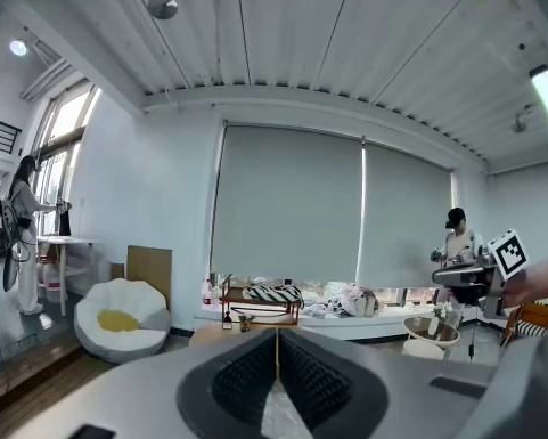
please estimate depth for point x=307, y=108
1.85 m
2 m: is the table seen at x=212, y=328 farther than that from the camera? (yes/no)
no
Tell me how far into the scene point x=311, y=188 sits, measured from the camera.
1.96 m
